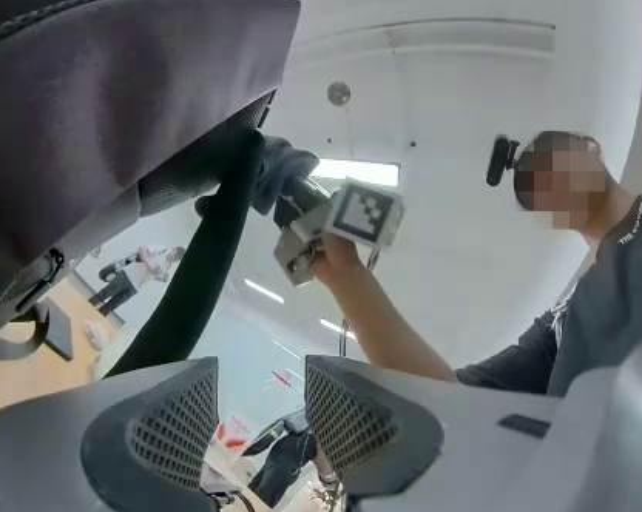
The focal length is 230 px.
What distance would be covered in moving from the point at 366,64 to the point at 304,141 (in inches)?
52.80

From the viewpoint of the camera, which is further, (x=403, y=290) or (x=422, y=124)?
(x=403, y=290)

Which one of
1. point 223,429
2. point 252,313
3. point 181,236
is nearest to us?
point 223,429

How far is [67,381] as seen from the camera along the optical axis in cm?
19.9

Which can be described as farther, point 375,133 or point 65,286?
point 375,133

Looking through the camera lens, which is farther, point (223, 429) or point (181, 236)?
point (181, 236)

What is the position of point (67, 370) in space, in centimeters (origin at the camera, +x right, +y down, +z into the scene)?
(-39.3, 20.1, 21.7)

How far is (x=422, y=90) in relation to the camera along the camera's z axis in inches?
79.01

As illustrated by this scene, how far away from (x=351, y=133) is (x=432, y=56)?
4.119ft

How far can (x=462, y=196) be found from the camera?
2.616m

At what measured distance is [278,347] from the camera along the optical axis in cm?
527.2

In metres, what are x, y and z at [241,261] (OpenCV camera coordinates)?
(-2.067, 0.155, 5.895)

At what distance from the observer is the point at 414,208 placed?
306.6 cm

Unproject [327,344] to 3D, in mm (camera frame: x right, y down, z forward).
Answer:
(222, 2165, 5652)

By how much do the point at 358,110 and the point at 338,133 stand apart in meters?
0.418

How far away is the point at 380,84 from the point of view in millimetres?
2124

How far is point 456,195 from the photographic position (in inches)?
104.25

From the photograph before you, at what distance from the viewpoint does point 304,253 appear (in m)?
0.293

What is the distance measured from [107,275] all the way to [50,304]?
2.614 m

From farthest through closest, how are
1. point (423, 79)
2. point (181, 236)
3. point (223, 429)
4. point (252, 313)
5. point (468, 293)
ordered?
point (252, 313) > point (181, 236) > point (468, 293) > point (423, 79) > point (223, 429)

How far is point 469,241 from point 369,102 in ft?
6.786

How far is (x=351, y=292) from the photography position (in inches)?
11.34

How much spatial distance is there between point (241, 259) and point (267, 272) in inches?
30.44
